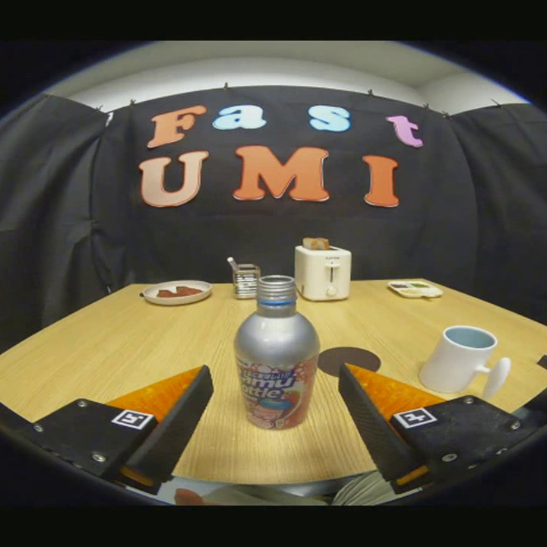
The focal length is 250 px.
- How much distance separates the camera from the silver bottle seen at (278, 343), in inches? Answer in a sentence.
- The silver bottle seen at (278, 343) is at a depth of 6.7 inches.
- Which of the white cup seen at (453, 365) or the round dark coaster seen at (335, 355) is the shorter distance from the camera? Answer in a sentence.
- Comparing the white cup seen at (453, 365) and the round dark coaster seen at (335, 355), the smaller distance from the camera belongs to the white cup.
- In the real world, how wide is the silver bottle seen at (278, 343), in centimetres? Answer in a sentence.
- Edge to edge, the silver bottle seen at (278, 343) spans 6.3 centimetres.
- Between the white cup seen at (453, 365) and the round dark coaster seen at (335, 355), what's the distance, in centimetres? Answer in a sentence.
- The white cup seen at (453, 365) and the round dark coaster seen at (335, 355) are 18.6 centimetres apart.
